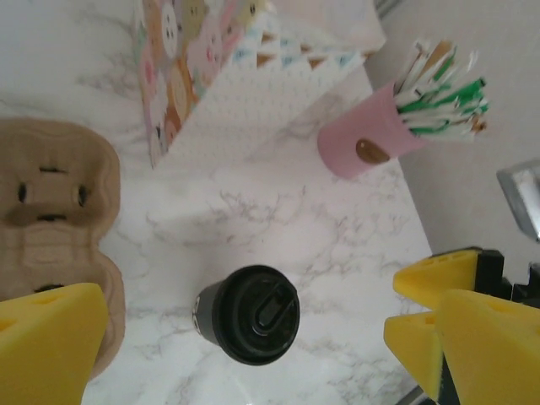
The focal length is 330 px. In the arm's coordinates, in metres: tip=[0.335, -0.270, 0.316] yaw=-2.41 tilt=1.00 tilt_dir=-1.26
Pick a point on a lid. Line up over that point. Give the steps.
Lid: at (259, 305)
Going straight down, the gripper lands at: (114, 316)
Offset right in the picture ≈ 0.100 m
Offset up in the picture ≈ 0.011 m
Picture right, in the arm's axes = (cos(yaw), sin(yaw)) = (cos(-2.41), sin(-2.41)) = (-0.744, -0.668)
Picture up, in the arm's axes = (-sin(yaw), cos(yaw)) = (0.668, -0.744)
Move = offset right × picture right + offset up × picture up = 0.100 × (-0.744, -0.668) + 0.011 × (0.668, -0.744) = (-0.067, -0.075) m
New position = tip + move = (0.335, -0.270) + (-0.067, -0.075) = (0.268, -0.345) m
Distance to move = √((-0.067)² + (-0.075)²) = 0.101 m
Lined up before the move (within 0.02 m)? 0.101 ≥ 0.02, so no
